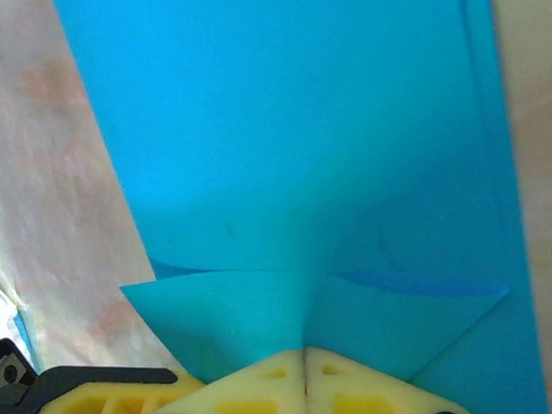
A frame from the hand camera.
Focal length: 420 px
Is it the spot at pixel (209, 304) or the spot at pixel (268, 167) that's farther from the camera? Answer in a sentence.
The spot at pixel (209, 304) is farther.

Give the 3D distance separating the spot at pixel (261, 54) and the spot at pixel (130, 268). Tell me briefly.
Just about 0.10 metres.

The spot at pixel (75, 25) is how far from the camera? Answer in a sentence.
The camera is 0.12 metres from the spot at pixel (75, 25).

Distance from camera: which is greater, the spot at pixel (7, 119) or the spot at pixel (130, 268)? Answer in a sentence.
The spot at pixel (7, 119) lies farther out.

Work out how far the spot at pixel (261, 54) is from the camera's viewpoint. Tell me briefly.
0.08 metres.

